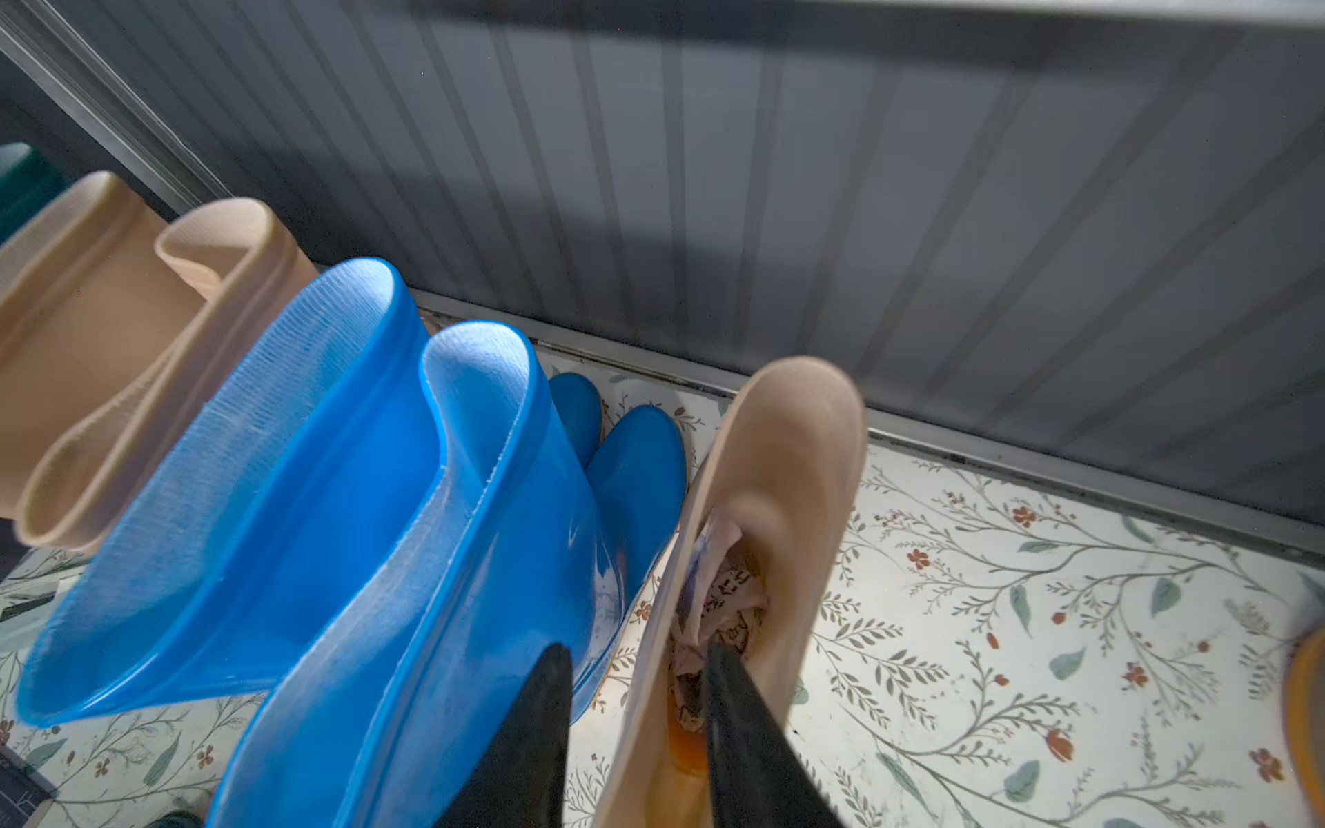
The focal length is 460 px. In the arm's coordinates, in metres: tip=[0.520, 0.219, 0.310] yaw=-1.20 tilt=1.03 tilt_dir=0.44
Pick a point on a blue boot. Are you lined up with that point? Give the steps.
Blue boot: at (345, 502)
Where the gripper would land, going straight down: (655, 681)
Error right in the image ≈ -0.119 m
Error up in the image ≈ 0.056 m
Image right, in the arm's axes = (cos(yaw), sin(yaw)) = (cos(-1.20), sin(-1.20)) = (0.362, -0.932)
Image up, in the arm's axes = (-sin(yaw), cos(yaw)) = (0.932, 0.362)
Move = error right × image right + error up × image up = -0.119 × (0.362, -0.932) + 0.056 × (0.932, 0.362) = (0.009, 0.131) m
Goal = tip + move = (0.520, 0.219) + (0.009, 0.131) = (0.529, 0.350) m
Distance to move = √(0.009² + 0.131²) = 0.131 m
Lined up (within 0.02 m)? 0.131 ≥ 0.02, so no
